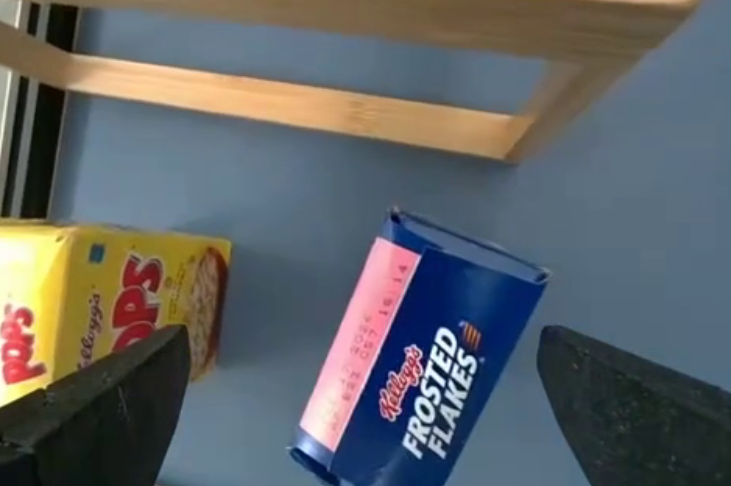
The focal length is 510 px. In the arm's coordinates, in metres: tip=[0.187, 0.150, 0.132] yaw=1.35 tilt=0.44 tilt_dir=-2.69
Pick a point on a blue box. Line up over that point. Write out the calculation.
Blue box: pixel (418, 380)
Where the gripper would land: (377, 338)
Offset right in the picture ≈ 0.009 m
Offset up in the picture ≈ -0.009 m
Picture right, in the arm's axes = (cos(yaw), sin(yaw)) = (cos(1.35), sin(1.35)) = (0.219, 0.976)
Picture up, in the arm's axes = (-sin(yaw), cos(yaw)) = (-0.976, 0.219)
Move = offset right × picture right + offset up × picture up = 0.009 × (0.219, 0.976) + (-0.009) × (-0.976, 0.219) = (0.011, 0.007) m
New position = tip + move = (0.187, 0.150) + (0.011, 0.007) = (0.198, 0.157) m
Distance to move = √(0.011² + 0.007²) = 0.013 m
Lined up before moving (within 0.02 m)? 0.013 < 0.02, so yes
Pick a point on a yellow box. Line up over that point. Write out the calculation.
Yellow box: pixel (84, 310)
Where the gripper would land: (377, 338)
Offset right in the picture ≈ -0.097 m
Offset up in the picture ≈ 0.003 m
Picture right, in the arm's axes = (cos(yaw), sin(yaw)) = (cos(1.35), sin(1.35)) = (0.219, 0.976)
Picture up, in the arm's axes = (-sin(yaw), cos(yaw)) = (-0.976, 0.219)
Move = offset right × picture right + offset up × picture up = -0.097 × (0.219, 0.976) + 0.003 × (-0.976, 0.219) = (-0.024, -0.094) m
New position = tip + move = (0.187, 0.150) + (-0.024, -0.094) = (0.163, 0.056) m
Distance to move = √((-0.024)² + (-0.094)²) = 0.097 m
Lined up before moving (within 0.02 m)? 0.097 ≥ 0.02, so no
